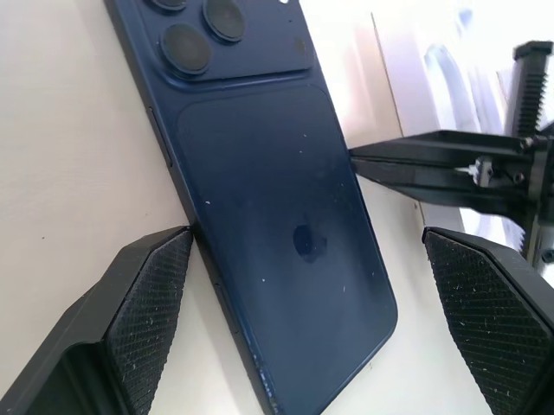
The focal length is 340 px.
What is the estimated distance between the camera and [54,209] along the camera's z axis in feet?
0.285

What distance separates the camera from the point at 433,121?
0.196 m

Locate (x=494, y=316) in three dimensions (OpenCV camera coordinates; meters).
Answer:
(0.044, 0.022, 0.068)

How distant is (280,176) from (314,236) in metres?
0.026

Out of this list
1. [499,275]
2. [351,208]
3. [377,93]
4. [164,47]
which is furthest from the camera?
[377,93]

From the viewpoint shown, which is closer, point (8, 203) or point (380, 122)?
point (8, 203)

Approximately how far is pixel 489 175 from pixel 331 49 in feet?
0.296

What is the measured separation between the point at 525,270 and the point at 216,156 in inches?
3.17

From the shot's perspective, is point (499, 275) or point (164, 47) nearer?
point (499, 275)

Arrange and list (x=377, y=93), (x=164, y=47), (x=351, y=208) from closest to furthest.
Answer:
1. (x=164, y=47)
2. (x=351, y=208)
3. (x=377, y=93)

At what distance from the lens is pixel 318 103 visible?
134 mm

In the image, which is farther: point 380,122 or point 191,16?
point 380,122

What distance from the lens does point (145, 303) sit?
0.225 ft

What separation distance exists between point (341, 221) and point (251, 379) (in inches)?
2.55

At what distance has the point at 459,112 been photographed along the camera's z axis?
226 millimetres

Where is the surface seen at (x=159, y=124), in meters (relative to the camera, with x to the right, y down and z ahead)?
(-0.033, -0.023, 0.094)

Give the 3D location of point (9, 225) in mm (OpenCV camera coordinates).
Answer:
(-65, 4, 81)

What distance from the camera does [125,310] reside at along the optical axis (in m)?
0.061

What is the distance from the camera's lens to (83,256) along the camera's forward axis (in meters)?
0.089

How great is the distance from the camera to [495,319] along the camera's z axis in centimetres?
6.8

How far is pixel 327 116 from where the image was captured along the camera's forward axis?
0.449 feet
